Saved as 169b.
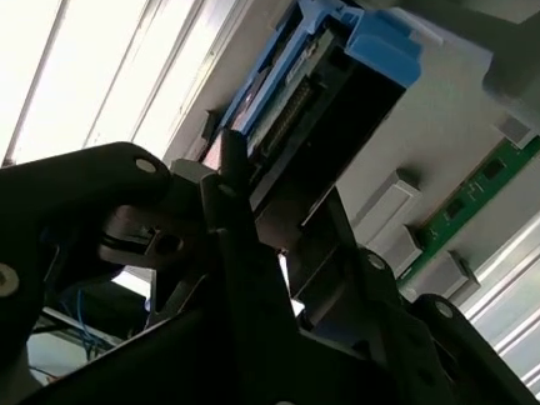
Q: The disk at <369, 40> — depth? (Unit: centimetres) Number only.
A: 11.0
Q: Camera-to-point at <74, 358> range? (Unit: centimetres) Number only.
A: 128.6
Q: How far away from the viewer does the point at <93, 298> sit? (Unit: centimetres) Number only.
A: 133.2
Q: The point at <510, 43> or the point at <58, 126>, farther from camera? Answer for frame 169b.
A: point at <58, 126>
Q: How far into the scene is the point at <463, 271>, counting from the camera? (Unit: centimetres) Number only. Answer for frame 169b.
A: 30.5
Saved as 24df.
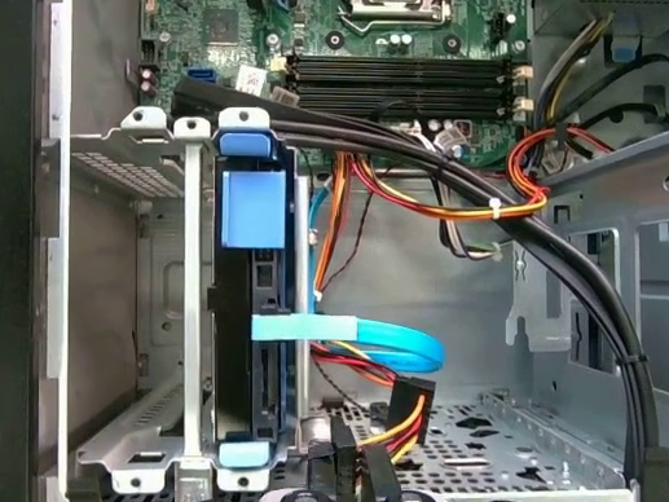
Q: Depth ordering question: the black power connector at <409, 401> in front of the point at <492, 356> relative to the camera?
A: yes
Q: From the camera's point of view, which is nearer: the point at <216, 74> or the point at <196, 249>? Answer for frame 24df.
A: point at <196, 249>
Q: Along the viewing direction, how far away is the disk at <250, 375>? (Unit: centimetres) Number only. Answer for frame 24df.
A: 17.7
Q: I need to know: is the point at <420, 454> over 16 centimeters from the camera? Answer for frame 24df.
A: yes
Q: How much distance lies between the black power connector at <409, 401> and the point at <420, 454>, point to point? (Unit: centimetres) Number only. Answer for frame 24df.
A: 5.9
